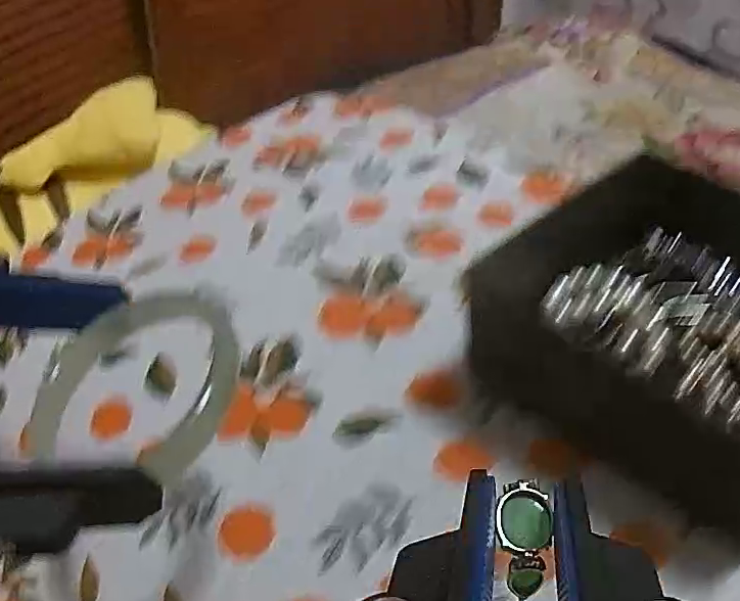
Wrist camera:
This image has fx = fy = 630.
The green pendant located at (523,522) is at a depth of 10.8 cm.
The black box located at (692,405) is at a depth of 15.7 cm.
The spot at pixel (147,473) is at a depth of 13.7 cm.
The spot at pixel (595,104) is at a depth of 109.6 cm.
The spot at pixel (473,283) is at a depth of 20.8 cm.
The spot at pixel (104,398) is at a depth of 26.5 cm.
